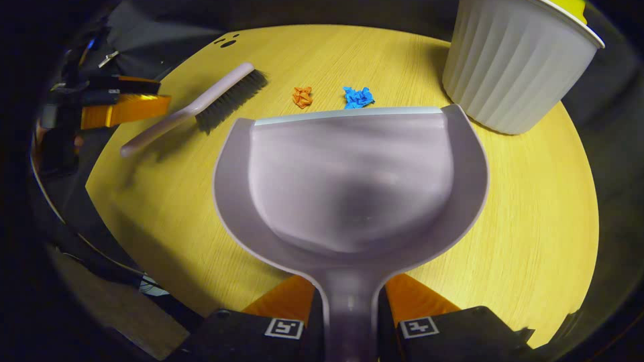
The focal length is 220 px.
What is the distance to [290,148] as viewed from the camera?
0.199 meters

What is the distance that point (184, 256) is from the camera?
0.690ft

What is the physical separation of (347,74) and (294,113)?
0.424 feet

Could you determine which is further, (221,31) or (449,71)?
(221,31)

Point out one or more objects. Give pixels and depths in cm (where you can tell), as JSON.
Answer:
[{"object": "pale dustpan", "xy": [351, 182], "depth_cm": 18.3}, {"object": "blue paper scrap", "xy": [357, 97], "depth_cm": 26.5}, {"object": "orange paper scrap", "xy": [301, 96], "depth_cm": 28.1}, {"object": "desktop", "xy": [522, 228], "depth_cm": 15.6}, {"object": "bin", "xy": [512, 56]}]

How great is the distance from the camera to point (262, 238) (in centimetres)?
15.6

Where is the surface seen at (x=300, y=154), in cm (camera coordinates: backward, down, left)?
(-19.7, -2.8, 2.0)

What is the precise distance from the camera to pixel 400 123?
0.586ft

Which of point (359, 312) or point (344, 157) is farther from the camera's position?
point (344, 157)

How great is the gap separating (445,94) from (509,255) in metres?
0.271

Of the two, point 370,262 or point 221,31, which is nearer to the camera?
point 370,262

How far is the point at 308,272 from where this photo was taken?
0.124 metres

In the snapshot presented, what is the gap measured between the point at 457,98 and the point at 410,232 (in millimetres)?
228

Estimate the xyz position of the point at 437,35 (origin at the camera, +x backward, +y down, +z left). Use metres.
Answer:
(-0.355, -0.411, -0.273)

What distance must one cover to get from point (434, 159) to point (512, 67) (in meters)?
0.153

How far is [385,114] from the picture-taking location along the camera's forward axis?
0.594 ft

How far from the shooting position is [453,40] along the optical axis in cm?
19.0

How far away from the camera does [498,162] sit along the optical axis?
199mm
